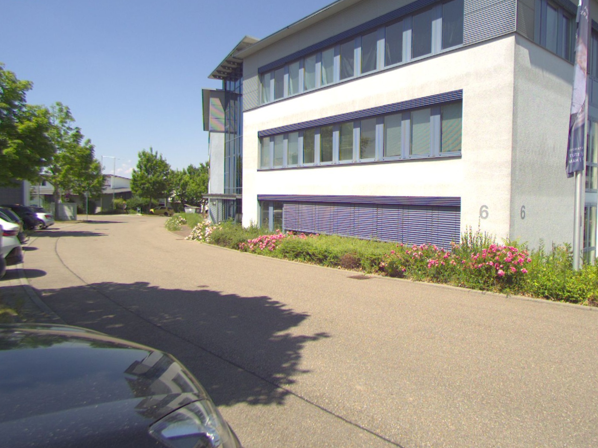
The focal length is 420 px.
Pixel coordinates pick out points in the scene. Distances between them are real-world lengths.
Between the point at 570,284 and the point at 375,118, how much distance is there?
10.2 m

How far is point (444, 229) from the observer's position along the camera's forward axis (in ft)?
43.9

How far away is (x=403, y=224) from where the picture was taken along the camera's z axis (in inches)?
580

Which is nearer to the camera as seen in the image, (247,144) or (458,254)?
(458,254)

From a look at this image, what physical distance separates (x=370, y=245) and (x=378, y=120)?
5.90 m

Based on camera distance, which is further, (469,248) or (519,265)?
(469,248)

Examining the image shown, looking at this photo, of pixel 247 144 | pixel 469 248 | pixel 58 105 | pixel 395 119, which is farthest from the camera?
pixel 58 105

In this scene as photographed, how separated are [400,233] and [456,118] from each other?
423 cm

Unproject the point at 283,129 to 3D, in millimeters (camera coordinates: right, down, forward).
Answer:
(-694, -4415, 20443)

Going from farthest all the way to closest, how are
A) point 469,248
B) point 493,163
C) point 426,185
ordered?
point 426,185 > point 493,163 > point 469,248

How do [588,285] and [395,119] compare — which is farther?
[395,119]

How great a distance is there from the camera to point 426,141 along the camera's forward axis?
14.0 meters

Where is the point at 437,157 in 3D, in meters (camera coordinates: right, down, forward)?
(4.51, -2.06, 13.37)

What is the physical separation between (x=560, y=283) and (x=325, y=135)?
14449 mm

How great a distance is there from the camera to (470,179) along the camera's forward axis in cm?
1248

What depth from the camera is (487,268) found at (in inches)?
336

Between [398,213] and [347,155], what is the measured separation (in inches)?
143

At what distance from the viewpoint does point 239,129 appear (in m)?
27.7

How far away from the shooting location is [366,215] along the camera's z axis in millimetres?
16244

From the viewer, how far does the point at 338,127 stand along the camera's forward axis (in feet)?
57.4

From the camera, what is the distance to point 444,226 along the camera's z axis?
1334 centimetres

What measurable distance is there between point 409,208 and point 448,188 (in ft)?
5.76

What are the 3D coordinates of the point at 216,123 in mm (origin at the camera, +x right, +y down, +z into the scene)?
(-5936, -7046, 31037)
